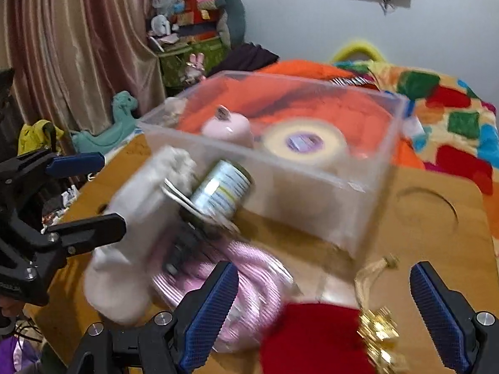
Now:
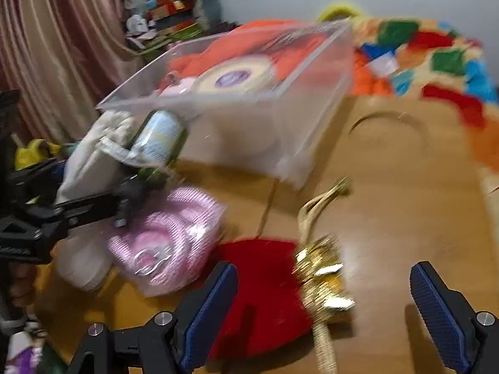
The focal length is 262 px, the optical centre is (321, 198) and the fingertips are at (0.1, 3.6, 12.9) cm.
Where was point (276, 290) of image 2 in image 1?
[342, 350]
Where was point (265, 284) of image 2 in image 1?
[335, 345]
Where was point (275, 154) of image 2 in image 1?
[330, 221]
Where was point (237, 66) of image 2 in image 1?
[303, 127]
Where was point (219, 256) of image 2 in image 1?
[286, 316]
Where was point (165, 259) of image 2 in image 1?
[235, 317]
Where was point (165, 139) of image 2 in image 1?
[232, 195]
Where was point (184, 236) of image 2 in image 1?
[254, 296]
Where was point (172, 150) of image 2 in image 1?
[236, 206]
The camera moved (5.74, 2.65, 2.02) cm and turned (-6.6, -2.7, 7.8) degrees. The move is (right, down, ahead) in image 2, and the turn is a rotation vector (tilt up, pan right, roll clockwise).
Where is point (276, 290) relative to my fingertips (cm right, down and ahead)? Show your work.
Same point in image 1: (342, 350)
Lens distortion: too large to triangulate
Depth by eye ~ 12.8 cm
Right of the camera ~ -2.4 cm
Down from the camera ~ 4.8 cm
From the fingertips = (right, down, depth) - fingertips = (-2.4, 4.8, 12.8) - (0.1, 3.6, 12.9) = (-2.5, 1.2, -0.1) cm
Between the fingers? maybe
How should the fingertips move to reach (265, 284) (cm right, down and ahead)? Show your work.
Same point in image 1: (335, 345)
Lens distortion: too large to triangulate
Depth by eye ~ 13.1 cm
Right of the camera ~ -3.0 cm
Down from the camera ~ 4.6 cm
From the fingertips = (right, down, depth) - fingertips = (-3.0, 4.6, 13.1) - (0.1, 3.6, 12.9) = (-3.1, 1.0, 0.2) cm
Between the fingers? maybe
